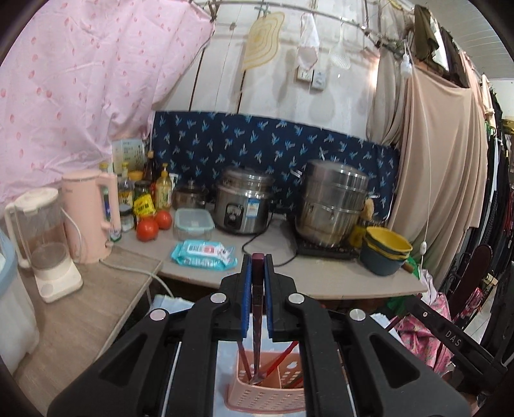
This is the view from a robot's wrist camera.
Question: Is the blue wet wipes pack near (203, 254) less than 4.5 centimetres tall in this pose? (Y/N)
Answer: Y

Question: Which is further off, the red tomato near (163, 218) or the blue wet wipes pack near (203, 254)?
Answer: The red tomato

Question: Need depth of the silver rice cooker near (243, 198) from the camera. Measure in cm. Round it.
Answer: 76 centimetres

